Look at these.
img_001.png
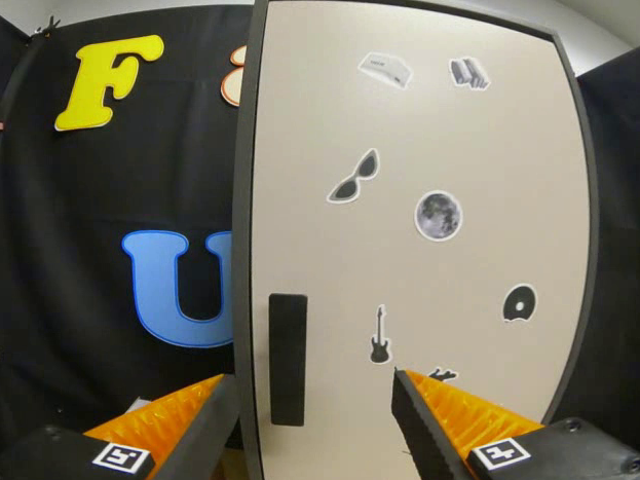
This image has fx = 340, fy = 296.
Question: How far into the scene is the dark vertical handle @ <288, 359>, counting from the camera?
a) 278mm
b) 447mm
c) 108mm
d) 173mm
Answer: a

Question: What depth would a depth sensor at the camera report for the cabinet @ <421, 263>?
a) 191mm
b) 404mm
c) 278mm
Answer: c

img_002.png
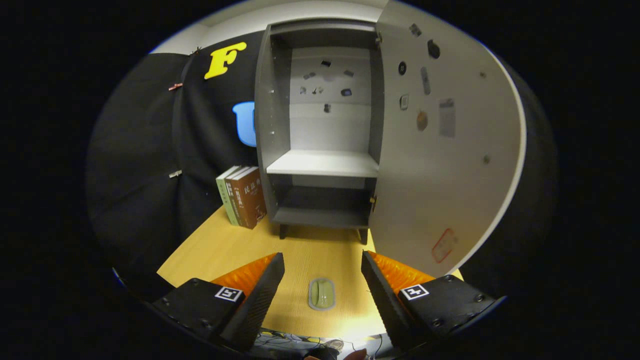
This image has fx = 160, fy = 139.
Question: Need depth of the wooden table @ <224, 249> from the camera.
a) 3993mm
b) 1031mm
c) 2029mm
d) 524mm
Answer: d

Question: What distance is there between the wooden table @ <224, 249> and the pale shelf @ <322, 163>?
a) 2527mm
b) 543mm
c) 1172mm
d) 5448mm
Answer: b

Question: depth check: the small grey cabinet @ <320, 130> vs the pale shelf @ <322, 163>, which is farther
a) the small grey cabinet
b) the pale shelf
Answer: a

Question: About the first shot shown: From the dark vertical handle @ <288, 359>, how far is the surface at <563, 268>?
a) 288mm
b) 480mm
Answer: a

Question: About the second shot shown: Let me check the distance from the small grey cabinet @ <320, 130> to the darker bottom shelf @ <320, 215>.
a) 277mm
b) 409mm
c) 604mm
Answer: b

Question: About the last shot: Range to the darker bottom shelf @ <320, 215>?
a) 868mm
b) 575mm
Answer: b

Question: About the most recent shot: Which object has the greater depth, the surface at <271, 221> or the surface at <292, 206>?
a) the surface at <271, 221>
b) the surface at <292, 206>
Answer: b

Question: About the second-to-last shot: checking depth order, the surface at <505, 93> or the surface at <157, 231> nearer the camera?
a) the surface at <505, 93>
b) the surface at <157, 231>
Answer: a

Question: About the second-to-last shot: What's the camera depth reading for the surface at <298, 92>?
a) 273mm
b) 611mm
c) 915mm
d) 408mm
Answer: a

